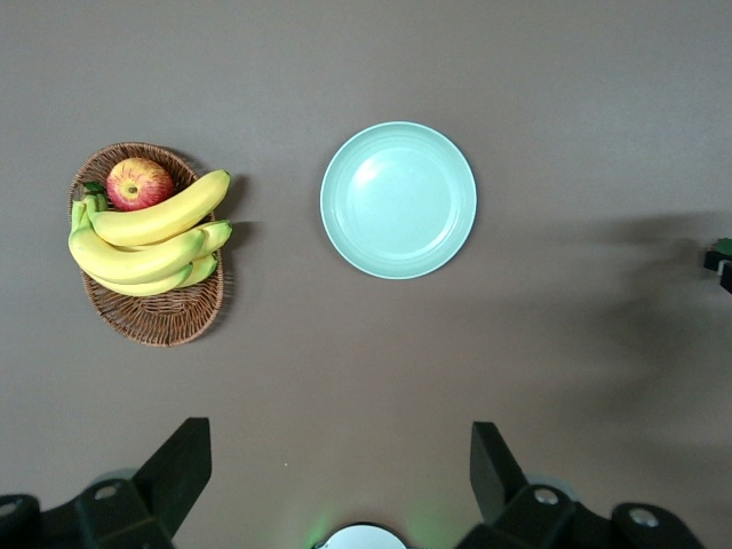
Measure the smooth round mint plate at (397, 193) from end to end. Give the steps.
Real size ≈ 19.8 cm
Endpoints: (398, 121), (398, 278)
Apparent size = 278 - 121 = 157 px
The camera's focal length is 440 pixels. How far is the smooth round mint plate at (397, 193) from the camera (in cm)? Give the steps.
Depth = focal length × real size / apparent size = 440 × 19.8 / 157 = 55.5 cm
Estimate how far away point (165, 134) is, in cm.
59.2
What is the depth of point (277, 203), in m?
0.602
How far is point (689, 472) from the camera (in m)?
0.643
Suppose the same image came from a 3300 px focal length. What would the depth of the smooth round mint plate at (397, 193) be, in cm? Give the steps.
Depth = focal length × real size / apparent size = 3300 × 19.8 / 157 = 416.2 cm
